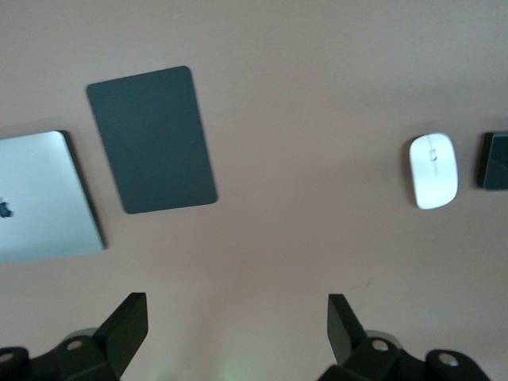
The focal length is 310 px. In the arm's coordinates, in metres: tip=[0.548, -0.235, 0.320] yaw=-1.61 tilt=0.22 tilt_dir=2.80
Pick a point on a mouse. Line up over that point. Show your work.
Mouse: at (432, 160)
Going straight down, the gripper lands at: (263, 171)
Error right in the picture: about 0.236 m
Error up in the picture: about 0.022 m
Picture right, in the arm's axes = (cos(yaw), sin(yaw)) = (cos(-1.61), sin(-1.61)) = (-0.039, -0.999)
Picture up, in the arm's axes = (-sin(yaw), cos(yaw)) = (0.999, -0.039)
Move = error right * picture right + error up * picture up = 0.236 * (-0.039, -0.999) + 0.022 * (0.999, -0.039) = (0.013, -0.237) m
Target = tip + move = (0.548, -0.235) + (0.013, -0.237) = (0.561, -0.472) m
Length of the move = sqrt(0.013^2 + (-0.237)^2) = 0.237 m
Lined up already (within 0.02 m)? 0.237 >= 0.02, so no
